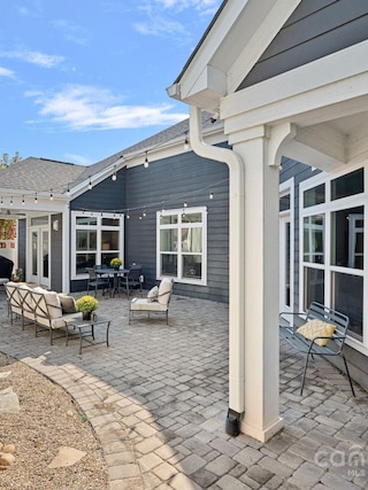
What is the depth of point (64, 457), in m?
2.406
